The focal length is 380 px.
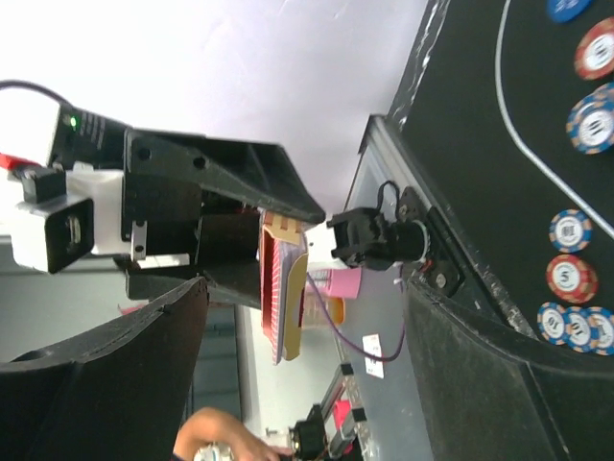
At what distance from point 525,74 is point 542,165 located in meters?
0.102

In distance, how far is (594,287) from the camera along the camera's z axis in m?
0.323

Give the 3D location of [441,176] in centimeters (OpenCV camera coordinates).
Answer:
(19.5, -8.4, 54.4)

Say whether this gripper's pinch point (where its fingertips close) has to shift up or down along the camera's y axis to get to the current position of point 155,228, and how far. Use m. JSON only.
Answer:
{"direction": "up", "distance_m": 0.024}

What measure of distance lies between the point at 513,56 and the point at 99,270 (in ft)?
10.326

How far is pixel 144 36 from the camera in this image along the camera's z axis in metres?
0.585

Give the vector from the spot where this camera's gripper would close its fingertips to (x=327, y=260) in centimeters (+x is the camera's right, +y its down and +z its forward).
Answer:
(3.0, 1.8, 39.0)

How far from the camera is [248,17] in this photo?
23.42 inches

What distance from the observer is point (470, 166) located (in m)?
0.483

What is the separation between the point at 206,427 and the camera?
3.296 ft

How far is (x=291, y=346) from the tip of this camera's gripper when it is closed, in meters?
0.061

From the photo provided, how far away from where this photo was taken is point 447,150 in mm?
530

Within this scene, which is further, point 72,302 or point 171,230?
point 72,302

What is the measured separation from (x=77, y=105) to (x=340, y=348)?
81.3cm

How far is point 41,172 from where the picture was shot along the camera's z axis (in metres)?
0.222

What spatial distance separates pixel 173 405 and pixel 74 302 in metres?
3.004

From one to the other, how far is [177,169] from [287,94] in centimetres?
52.4

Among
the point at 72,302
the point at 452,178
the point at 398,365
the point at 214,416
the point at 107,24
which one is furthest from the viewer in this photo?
the point at 72,302

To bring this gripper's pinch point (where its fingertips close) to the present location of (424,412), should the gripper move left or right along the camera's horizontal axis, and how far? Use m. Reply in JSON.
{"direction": "right", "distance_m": 0.039}

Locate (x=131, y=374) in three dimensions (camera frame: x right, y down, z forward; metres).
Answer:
(-0.040, 0.032, 0.085)

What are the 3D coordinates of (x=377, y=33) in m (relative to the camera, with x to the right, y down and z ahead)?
(0.121, -0.348, 0.646)

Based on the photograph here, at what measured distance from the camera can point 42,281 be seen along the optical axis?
104.49 inches

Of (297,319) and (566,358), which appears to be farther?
(297,319)

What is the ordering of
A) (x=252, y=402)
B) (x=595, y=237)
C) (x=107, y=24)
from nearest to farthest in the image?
(x=595, y=237), (x=107, y=24), (x=252, y=402)

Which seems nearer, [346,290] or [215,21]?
[215,21]

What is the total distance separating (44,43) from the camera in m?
0.568

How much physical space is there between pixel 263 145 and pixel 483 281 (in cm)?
35.0
